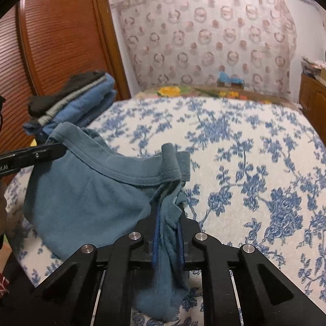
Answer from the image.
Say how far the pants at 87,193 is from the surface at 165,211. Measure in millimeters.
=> About 96 mm, straight-line.
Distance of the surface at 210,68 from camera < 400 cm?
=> yes
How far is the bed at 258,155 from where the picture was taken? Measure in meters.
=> 0.184 m, roughly.
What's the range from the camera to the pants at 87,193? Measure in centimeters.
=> Depth: 15.1 cm.
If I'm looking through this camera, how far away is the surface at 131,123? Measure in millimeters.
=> Maybe 315 mm.
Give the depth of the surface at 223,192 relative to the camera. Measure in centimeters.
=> Maybe 15.6 cm.
